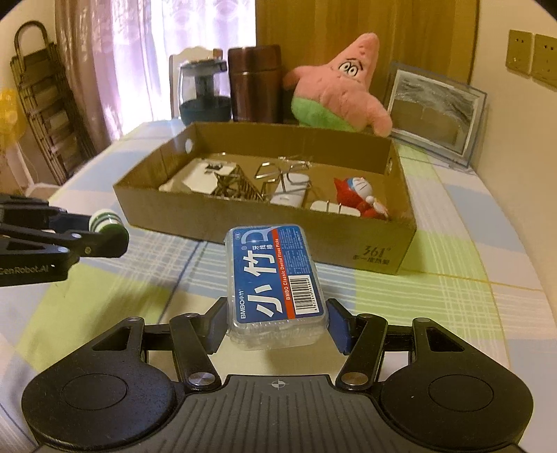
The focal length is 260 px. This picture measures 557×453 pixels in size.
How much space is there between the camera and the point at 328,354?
194 millimetres

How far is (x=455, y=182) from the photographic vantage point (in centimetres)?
39.2

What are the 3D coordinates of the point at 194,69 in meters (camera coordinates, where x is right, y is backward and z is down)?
(-0.175, -0.437, -0.357)

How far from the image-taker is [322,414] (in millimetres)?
45

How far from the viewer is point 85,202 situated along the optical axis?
354 mm

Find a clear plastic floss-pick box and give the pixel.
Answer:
(276, 279)

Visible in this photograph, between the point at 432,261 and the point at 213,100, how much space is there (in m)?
0.53

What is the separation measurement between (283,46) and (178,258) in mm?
497

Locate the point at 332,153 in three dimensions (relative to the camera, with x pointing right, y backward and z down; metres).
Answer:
(0.087, -0.394, -0.139)

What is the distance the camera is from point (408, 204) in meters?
0.23

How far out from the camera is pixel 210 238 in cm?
28.1

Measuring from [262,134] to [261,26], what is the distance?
0.30 m

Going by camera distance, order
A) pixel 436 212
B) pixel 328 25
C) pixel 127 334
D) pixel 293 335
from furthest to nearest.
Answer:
pixel 328 25, pixel 436 212, pixel 293 335, pixel 127 334

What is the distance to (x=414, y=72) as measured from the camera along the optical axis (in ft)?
1.35

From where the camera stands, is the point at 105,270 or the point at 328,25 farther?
the point at 328,25

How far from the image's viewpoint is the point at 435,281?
24.1 centimetres

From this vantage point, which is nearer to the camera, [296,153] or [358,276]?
[358,276]

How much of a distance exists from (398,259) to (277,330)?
164 mm
